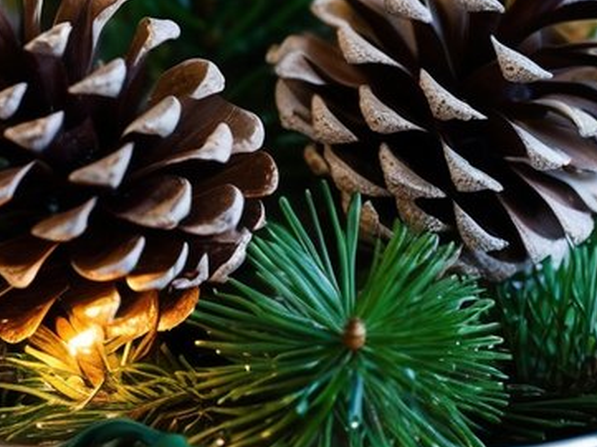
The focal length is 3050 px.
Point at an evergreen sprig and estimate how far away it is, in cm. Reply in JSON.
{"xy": [348, 353], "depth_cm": 66.5}
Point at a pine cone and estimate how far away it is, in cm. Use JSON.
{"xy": [480, 80], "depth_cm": 74.3}
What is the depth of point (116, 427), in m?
0.675
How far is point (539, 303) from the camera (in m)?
0.737
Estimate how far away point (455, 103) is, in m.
0.722
